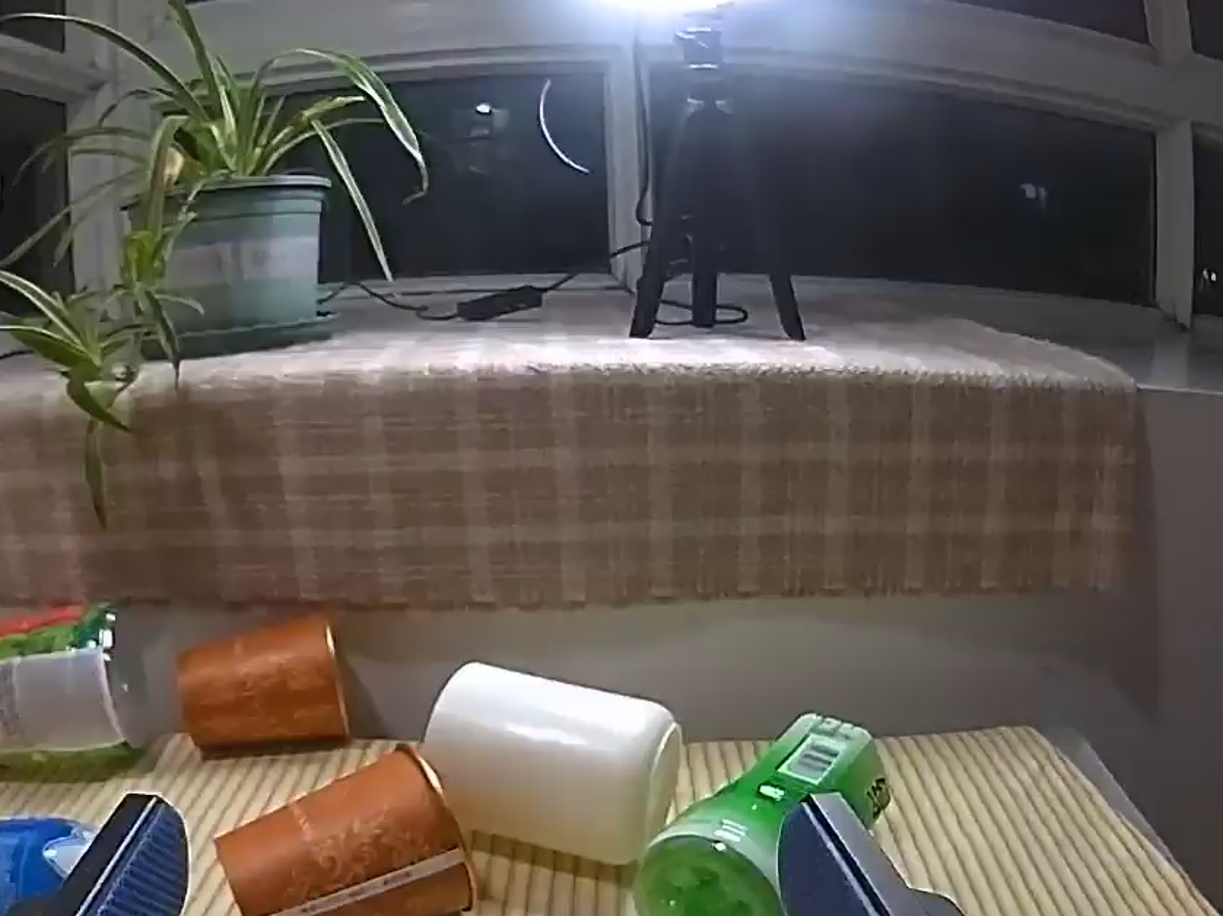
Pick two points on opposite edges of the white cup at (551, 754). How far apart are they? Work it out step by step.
True size ≈ 6.8 cm
Endpoints: (532, 843), (567, 684)
Size in pixels = √((567 − 532)² + (843 − 684)²) = 163 px
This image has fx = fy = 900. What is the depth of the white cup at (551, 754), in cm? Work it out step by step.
Depth = focal length × true size / size in pixels = 900 × 6.8 / 163 = 37.5 cm
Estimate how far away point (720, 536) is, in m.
0.460
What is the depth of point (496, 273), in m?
1.186
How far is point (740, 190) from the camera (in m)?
0.500
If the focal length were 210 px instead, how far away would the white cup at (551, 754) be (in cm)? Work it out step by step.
Depth = focal length × true size / size in pixels = 210 × 6.8 / 163 = 8.8 cm
